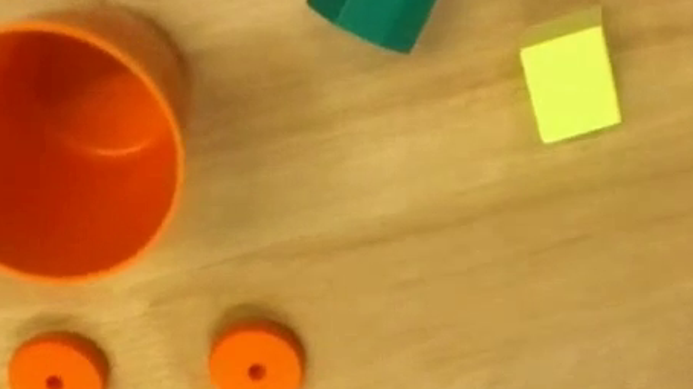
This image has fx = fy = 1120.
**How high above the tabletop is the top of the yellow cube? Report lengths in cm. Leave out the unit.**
3.0

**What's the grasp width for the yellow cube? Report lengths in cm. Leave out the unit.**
2.8

